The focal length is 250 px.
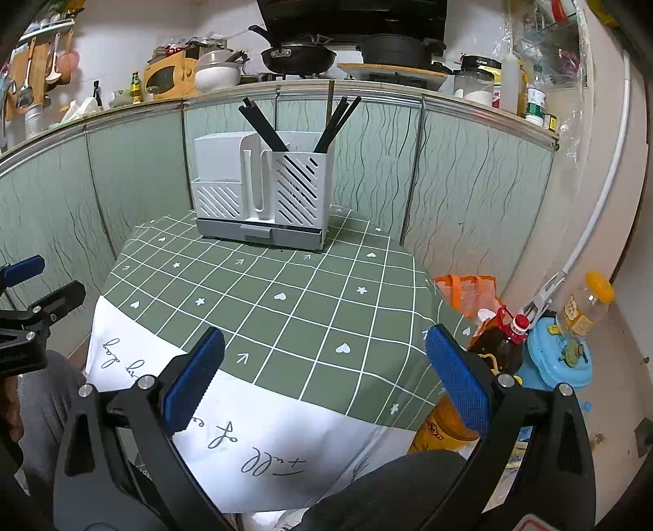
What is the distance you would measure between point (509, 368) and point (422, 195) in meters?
0.540

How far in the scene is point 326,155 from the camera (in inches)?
12.97

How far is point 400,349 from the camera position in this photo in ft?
0.863

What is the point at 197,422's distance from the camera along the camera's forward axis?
6.79 inches

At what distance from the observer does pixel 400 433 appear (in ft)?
0.859

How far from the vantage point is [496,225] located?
641 mm

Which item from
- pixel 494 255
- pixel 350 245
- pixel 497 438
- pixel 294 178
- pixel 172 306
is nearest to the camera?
pixel 497 438

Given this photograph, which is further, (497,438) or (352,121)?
(352,121)

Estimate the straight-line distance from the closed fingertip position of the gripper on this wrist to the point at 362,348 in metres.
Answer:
0.153

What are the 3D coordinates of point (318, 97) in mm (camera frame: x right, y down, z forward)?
(-14, -488, 638)

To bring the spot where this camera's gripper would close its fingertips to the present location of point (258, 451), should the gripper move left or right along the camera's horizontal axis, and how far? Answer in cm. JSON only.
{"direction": "left", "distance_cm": 5.7}

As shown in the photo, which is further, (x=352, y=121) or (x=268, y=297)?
(x=352, y=121)

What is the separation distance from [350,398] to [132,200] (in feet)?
3.089

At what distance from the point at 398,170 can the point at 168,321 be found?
0.680 m

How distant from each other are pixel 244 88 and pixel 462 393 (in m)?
0.933

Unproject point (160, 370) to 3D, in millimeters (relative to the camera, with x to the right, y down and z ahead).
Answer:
(-177, 118, 212)

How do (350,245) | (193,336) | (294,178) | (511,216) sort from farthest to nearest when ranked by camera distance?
(511,216)
(350,245)
(294,178)
(193,336)

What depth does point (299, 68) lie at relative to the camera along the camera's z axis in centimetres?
80.1

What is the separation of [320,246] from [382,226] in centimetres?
43.6

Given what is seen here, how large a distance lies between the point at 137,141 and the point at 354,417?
3.284 feet

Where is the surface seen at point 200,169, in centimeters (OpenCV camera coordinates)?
(-22.1, -16.4, 39.1)

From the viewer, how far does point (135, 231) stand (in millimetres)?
454

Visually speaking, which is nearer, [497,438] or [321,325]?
[497,438]

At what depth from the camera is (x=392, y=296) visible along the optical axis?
1.086 ft

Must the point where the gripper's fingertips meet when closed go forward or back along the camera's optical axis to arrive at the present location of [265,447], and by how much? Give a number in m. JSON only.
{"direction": "forward", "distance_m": 0.039}

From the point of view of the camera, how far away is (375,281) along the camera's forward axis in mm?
358

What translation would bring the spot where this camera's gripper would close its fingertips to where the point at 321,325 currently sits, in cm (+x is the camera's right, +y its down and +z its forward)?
(-0.4, 3.9, 16.0)
